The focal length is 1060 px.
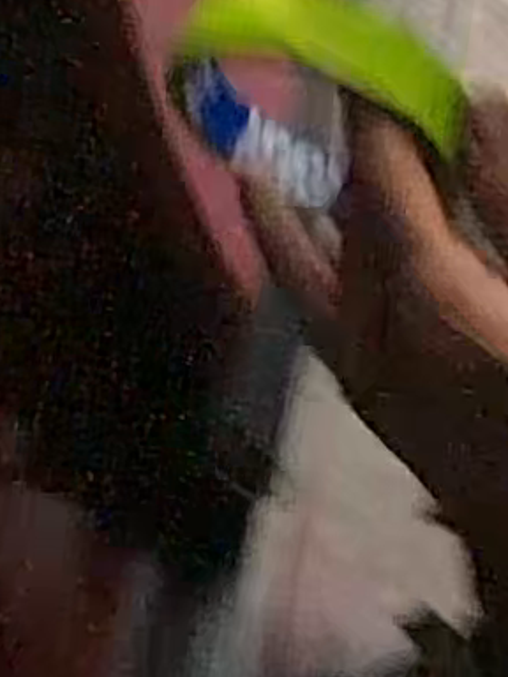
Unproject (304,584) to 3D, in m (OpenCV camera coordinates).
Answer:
(0.041, 0.199, 0.882)

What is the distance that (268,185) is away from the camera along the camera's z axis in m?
0.330

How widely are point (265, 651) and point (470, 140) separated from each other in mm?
640

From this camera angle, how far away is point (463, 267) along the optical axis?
26.0cm

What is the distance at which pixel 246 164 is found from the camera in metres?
0.331

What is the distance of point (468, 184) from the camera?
0.264 metres

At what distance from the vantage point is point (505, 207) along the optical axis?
0.265 meters

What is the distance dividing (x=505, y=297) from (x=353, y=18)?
78 mm

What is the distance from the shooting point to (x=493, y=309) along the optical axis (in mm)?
260

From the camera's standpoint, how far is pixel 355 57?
0.259m

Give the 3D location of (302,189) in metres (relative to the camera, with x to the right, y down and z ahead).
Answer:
(0.015, -0.047, 0.331)

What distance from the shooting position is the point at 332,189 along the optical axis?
33.1 cm

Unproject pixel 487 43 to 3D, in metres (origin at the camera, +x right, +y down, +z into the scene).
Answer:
(0.239, -0.302, 1.064)

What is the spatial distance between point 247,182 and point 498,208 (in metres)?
0.092

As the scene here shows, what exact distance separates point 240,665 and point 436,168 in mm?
632

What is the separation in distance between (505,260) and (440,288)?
0.018 m

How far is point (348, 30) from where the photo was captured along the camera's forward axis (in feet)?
0.843
